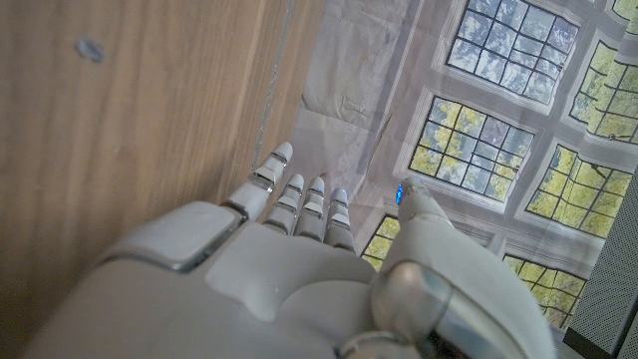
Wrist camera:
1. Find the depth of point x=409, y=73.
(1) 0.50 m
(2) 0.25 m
1
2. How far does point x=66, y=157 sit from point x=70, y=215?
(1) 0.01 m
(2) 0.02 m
2
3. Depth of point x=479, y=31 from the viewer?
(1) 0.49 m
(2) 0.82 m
1
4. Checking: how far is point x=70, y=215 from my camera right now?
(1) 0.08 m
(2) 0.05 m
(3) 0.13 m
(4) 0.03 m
1
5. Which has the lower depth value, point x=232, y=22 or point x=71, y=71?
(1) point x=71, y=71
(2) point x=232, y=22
1
